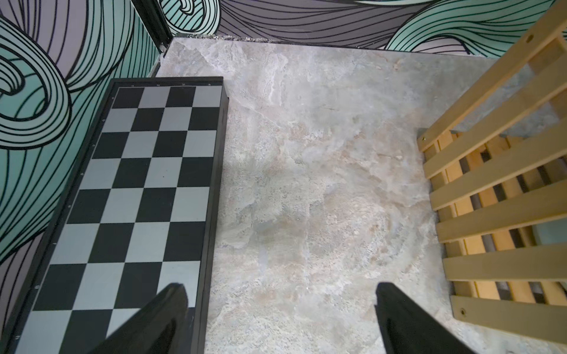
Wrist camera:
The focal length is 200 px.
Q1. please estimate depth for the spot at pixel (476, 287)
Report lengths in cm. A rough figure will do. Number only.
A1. 19

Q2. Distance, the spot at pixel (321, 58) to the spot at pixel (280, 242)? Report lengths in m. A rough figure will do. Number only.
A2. 0.31

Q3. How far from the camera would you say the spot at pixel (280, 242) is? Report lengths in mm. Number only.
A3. 229

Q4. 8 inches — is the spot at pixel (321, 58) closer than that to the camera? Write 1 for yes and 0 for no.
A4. 0

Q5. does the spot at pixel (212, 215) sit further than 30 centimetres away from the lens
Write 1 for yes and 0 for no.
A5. 0

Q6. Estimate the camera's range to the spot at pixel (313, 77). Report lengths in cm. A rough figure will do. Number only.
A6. 33

